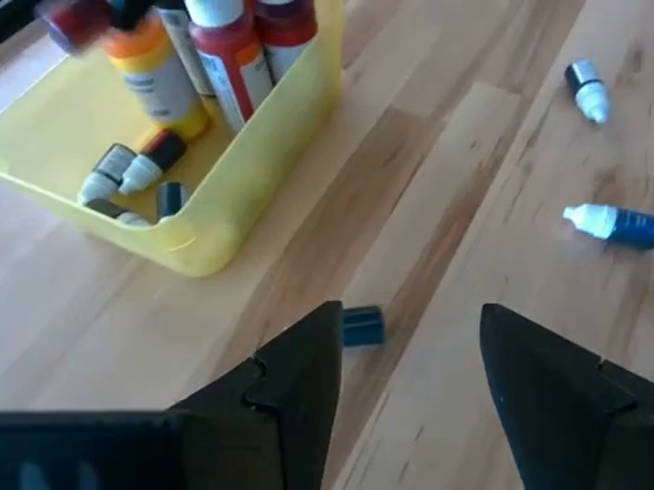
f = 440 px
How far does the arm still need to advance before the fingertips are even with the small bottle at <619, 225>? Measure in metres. 0.131 metres
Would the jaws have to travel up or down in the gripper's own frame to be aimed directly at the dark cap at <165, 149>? up
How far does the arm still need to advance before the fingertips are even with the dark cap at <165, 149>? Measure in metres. 0.184 metres
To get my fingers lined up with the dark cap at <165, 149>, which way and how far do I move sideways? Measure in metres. left: 0.145 metres
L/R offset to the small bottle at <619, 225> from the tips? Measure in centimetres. right: 11.9 centimetres
